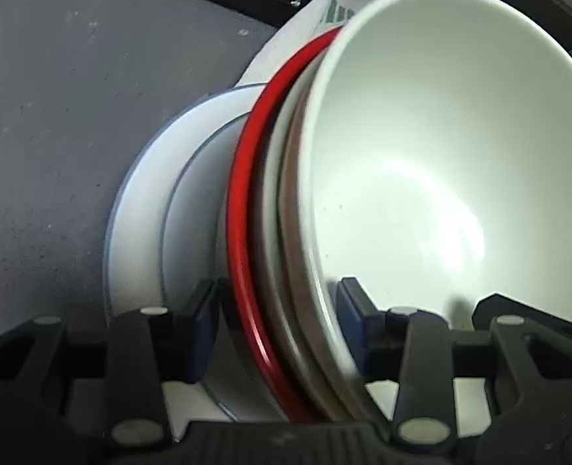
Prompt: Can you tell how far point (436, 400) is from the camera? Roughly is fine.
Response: Maybe 71 mm.

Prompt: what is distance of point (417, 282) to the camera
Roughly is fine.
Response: Roughly 190 mm from the viewpoint.

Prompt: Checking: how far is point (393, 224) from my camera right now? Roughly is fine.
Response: 188 mm.

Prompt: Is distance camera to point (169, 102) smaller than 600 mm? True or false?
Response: true

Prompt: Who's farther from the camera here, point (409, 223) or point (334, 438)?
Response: Point (409, 223) is the more distant one.

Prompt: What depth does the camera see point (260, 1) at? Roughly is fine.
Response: About 304 mm.

